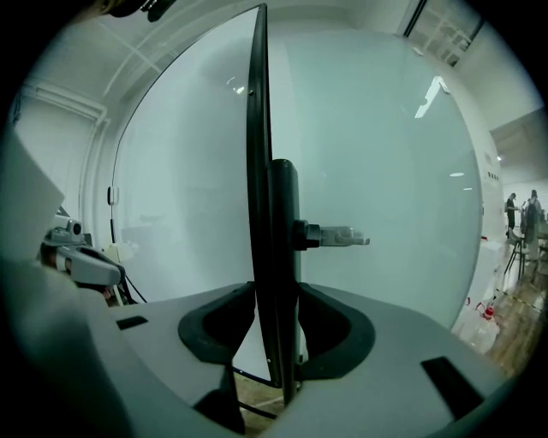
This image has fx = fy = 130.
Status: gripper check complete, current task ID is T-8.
Q: I need to know: is the spot at [330, 236] over 0.3 metres from the camera? Answer yes or no.
A: yes
Q: depth of the point at [295, 161]
Use metres. Answer in a sentence.
A: The z-distance from the camera to the point at [295, 161] is 0.477 metres.
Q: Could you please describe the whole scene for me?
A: This is a wide fisheye view of a bright indoor room, with pale gripper parts and dark fingertips in the foreground. A tall dark-framed panel stands upright in the middle, with large glossy white and pale green surfaces behind it. People and a wooden-looking floor can be seen in the background on the right.
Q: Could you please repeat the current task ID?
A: The current task ID is T-8.
Q: Find the distance between the point at [329, 281] and the spot at [330, 236]. Use metres. Answer in a sentence.
A: The distance of the point at [329, 281] from the spot at [330, 236] is about 0.189 metres.
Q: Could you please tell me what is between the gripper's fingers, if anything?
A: The edge of a dark-framed upright panel.
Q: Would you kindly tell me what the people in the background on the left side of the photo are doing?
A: The people in the background are actually on the right side of the photo, where they appear to be standing.
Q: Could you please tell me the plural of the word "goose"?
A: Geese.
Q: Which one's nearer, the point at [329, 281] or the point at [370, 249]? Answer in a sentence.
A: Between the point at [329, 281] and the point at [370, 249], the one more in the foreground is the point at [370, 249].
